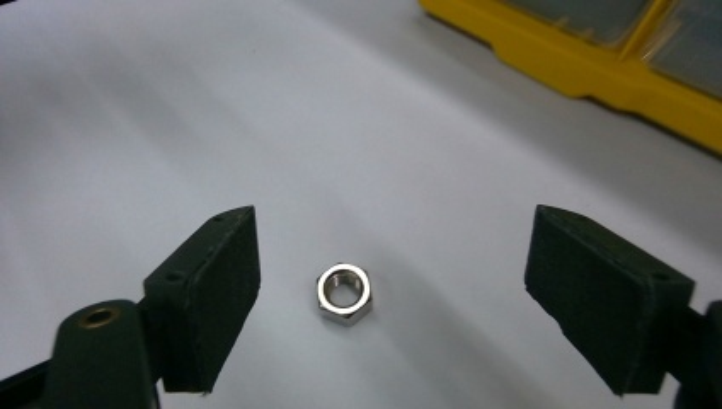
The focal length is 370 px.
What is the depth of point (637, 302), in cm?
6.4
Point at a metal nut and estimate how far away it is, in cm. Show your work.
Location: (344, 275)
Edges: (344, 264), (344, 324)
Span in the image = 324 - 264 = 60 px
Physical span ≈ 2.2 cm
Distance = focal length × physical span / span in the image = 370 × 2.2 / 60 = 13.6 cm
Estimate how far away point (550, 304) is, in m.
0.090
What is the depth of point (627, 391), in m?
0.068
